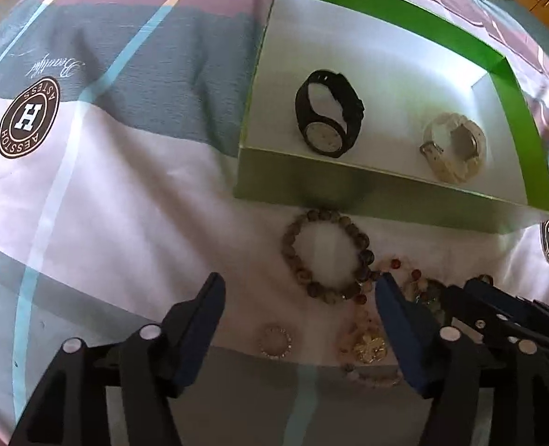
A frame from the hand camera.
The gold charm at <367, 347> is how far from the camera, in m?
About 0.173 metres
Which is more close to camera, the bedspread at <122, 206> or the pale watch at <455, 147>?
The bedspread
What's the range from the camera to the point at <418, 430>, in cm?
About 16.6 centimetres
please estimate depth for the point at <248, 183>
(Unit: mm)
About 163 millimetres
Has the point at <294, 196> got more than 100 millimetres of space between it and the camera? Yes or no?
Yes
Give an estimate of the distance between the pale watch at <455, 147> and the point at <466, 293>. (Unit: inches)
About 6.2 inches
